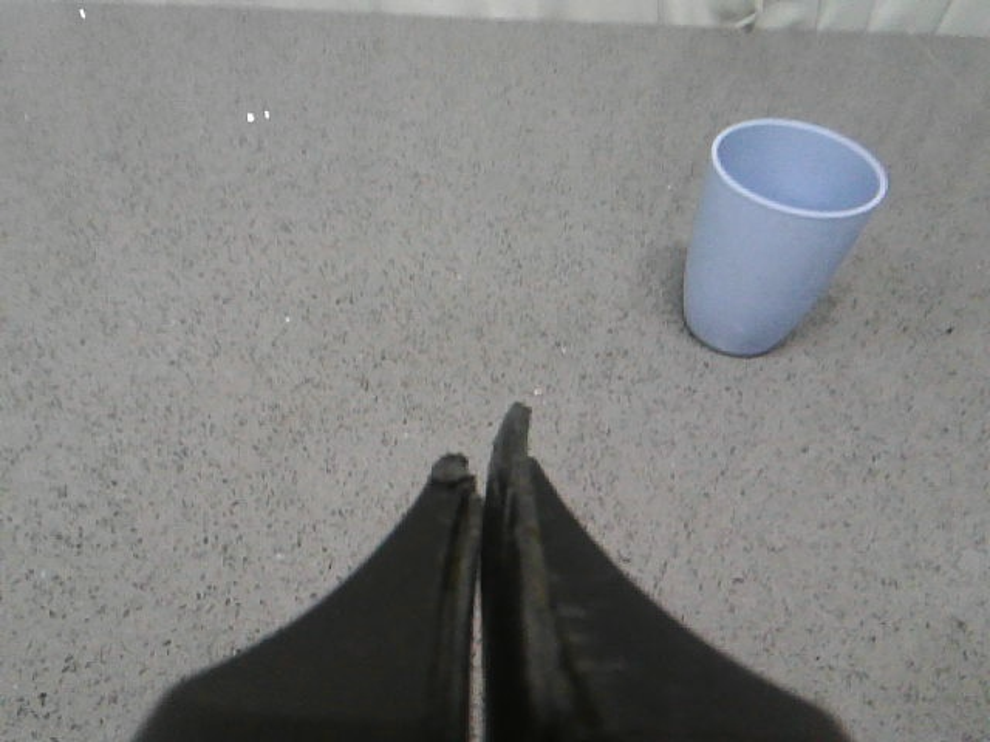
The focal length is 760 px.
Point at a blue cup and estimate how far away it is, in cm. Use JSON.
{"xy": [792, 192], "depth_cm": 39.5}
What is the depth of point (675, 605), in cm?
30.9
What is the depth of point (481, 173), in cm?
51.3
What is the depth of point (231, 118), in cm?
54.3
